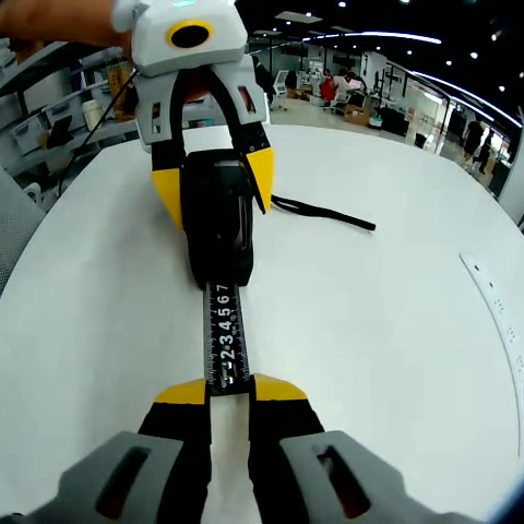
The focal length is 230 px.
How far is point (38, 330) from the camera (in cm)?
14.5
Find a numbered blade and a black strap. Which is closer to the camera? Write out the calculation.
Numbered blade: pixel (227, 376), depth ≈ 11.9 cm
Black strap: pixel (286, 204), depth ≈ 23.6 cm
Depths: 11.9 < 23.6
Closer: numbered blade
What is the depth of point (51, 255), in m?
0.205
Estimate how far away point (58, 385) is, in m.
0.117
